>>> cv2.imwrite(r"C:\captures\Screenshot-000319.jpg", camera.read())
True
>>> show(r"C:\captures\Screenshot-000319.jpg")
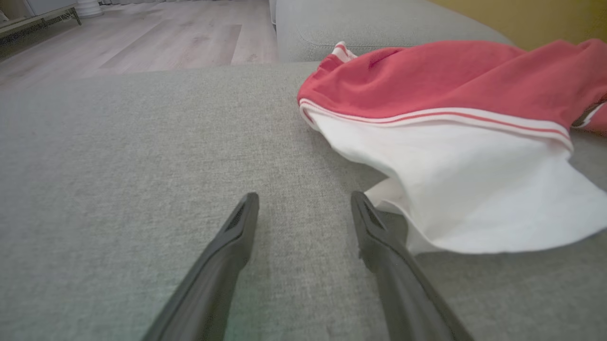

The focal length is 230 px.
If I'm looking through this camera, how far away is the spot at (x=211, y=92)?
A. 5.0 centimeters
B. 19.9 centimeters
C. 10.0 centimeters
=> B. 19.9 centimeters
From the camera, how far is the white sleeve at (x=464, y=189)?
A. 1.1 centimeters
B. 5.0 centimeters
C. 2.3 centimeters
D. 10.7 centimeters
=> D. 10.7 centimeters
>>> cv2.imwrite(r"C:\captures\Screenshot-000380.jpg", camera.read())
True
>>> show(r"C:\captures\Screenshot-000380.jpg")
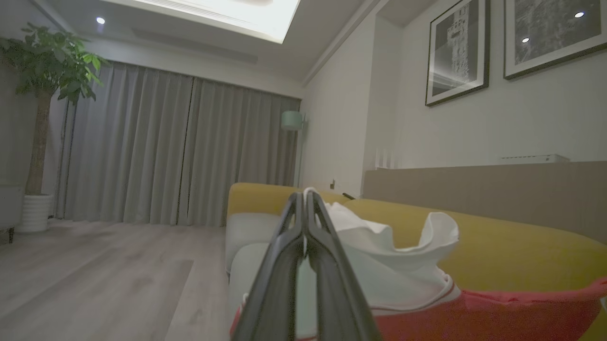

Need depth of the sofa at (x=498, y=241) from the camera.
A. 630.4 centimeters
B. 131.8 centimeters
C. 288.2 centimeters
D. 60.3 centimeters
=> D. 60.3 centimeters
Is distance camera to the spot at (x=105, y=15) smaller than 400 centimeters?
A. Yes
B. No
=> A. Yes
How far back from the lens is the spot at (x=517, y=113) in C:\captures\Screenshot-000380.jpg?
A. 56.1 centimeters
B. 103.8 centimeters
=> B. 103.8 centimeters
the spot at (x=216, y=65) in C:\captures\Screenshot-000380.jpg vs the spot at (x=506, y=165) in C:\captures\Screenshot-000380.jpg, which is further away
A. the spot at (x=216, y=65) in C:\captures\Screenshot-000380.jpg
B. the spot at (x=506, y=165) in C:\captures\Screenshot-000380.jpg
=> A. the spot at (x=216, y=65) in C:\captures\Screenshot-000380.jpg
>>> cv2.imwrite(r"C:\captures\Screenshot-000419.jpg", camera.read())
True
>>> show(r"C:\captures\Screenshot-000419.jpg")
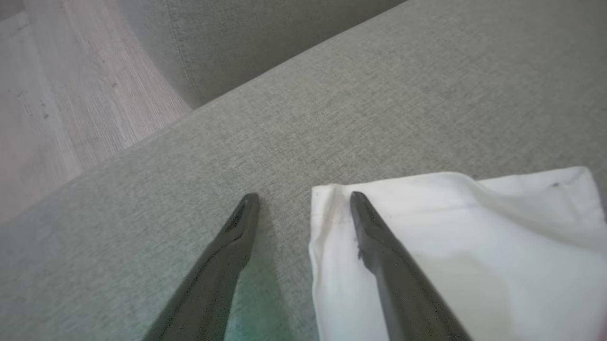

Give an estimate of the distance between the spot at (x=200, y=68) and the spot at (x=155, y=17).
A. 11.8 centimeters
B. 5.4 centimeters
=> B. 5.4 centimeters
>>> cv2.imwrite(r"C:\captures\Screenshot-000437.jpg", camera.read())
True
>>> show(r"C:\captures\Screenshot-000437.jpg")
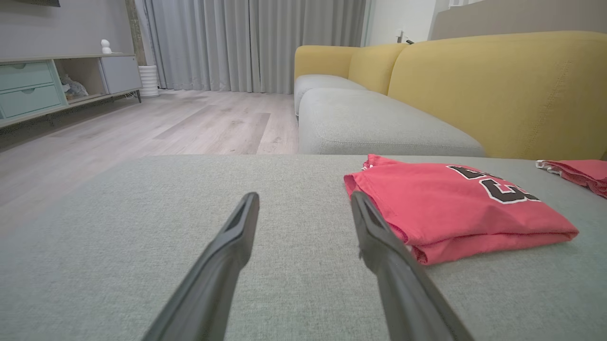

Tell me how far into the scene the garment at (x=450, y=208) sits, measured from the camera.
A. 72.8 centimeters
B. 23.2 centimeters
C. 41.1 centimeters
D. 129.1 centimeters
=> B. 23.2 centimeters
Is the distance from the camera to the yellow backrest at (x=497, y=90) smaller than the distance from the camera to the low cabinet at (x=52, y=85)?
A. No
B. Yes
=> B. Yes
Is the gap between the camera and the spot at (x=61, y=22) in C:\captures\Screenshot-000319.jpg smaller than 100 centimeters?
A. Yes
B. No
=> B. No
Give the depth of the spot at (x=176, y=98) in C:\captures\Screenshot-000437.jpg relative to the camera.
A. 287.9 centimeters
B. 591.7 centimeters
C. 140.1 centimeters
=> A. 287.9 centimeters
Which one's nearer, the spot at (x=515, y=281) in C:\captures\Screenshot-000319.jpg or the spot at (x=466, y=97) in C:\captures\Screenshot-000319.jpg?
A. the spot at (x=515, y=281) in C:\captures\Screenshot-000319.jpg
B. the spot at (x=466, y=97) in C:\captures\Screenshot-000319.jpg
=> A. the spot at (x=515, y=281) in C:\captures\Screenshot-000319.jpg
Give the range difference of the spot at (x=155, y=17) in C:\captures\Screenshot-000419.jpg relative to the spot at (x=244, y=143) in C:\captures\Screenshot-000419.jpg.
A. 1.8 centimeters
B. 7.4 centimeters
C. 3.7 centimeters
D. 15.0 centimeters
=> B. 7.4 centimeters
